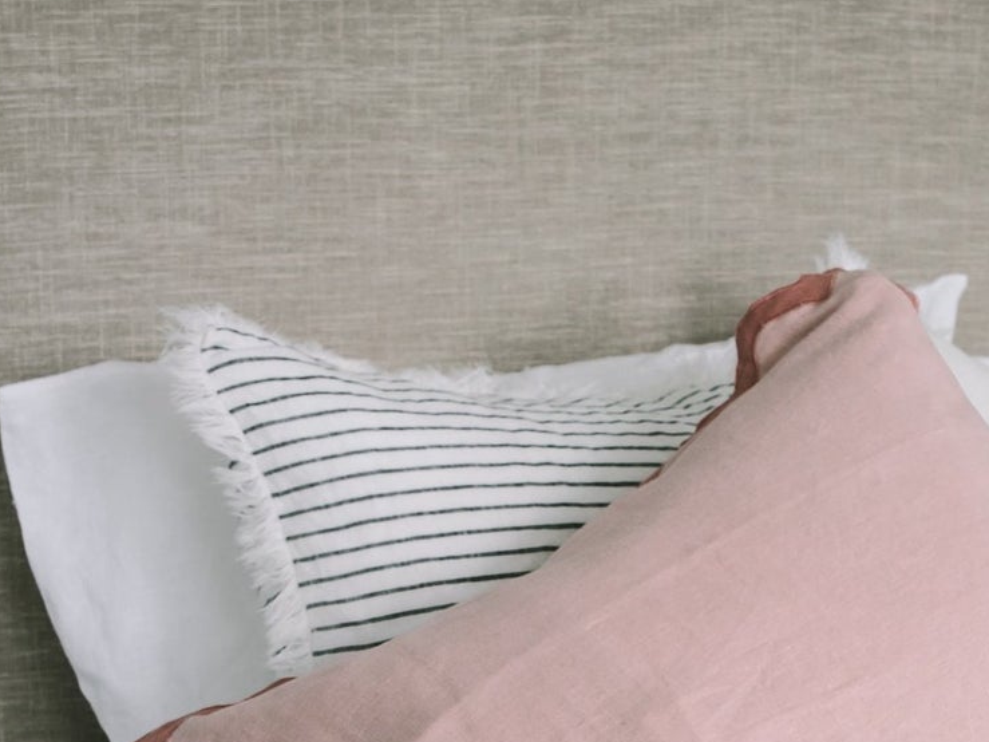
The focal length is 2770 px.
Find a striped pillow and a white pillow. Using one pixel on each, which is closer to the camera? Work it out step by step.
Striped pillow: pixel (402, 548), depth ≈ 151.6 cm
White pillow: pixel (175, 580), depth ≈ 171.1 cm
Comparison: 151.6 < 171.1
Closer to the camera: striped pillow
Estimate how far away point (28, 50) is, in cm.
173.1
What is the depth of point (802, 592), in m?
1.346
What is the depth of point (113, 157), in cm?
175.6
